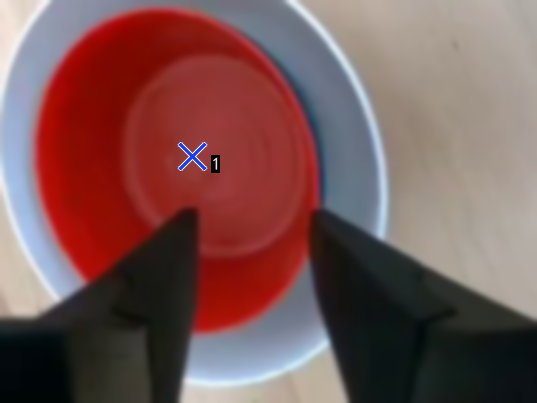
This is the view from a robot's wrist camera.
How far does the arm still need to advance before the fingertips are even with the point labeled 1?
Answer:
Roughly 8.4 cm.
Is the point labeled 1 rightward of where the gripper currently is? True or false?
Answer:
False.
